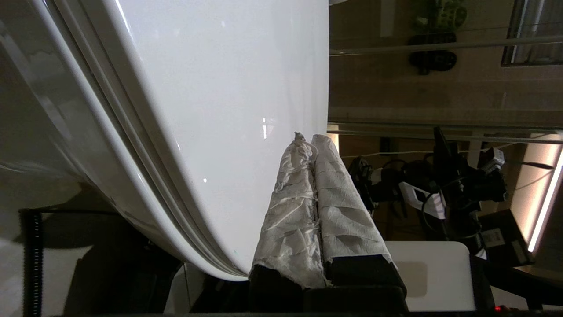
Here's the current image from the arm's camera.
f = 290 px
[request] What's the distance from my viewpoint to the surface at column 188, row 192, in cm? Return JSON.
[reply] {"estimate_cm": 21.0}
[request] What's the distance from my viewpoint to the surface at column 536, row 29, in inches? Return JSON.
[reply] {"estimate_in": 49.6}
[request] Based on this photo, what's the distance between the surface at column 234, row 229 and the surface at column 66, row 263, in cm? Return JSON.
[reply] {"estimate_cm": 49.6}
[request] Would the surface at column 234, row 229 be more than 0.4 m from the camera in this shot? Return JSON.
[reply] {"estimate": false}
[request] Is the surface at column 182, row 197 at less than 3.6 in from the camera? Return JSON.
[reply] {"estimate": false}
